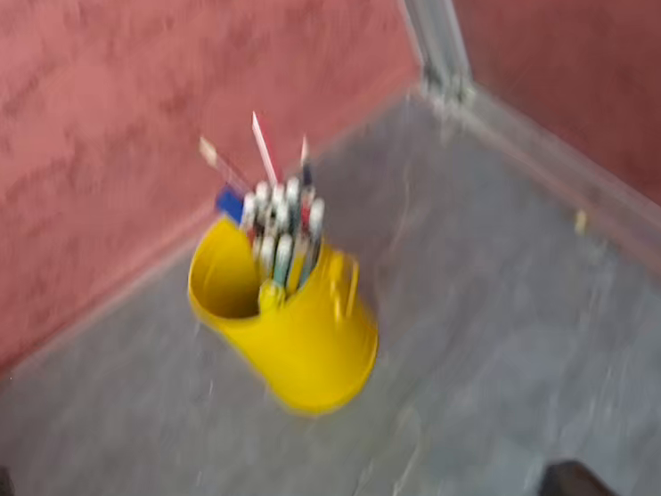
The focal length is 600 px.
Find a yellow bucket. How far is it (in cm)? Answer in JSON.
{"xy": [306, 345], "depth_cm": 38.0}
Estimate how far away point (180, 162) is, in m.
0.589
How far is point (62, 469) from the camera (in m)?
0.484
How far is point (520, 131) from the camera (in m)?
0.538
